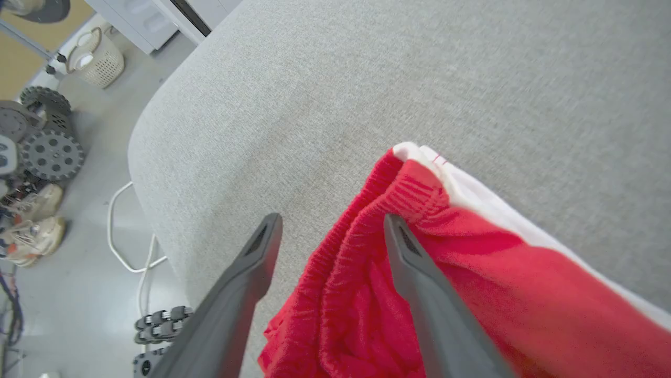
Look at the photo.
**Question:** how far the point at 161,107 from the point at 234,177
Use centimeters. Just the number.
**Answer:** 16.2

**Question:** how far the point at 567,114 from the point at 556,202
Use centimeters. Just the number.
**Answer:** 5.7

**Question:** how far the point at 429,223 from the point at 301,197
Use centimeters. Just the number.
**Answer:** 9.1

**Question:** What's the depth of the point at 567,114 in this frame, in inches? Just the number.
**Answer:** 5.7

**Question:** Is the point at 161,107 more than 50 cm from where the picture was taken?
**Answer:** No.

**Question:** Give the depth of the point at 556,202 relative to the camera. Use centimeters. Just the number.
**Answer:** 12.9

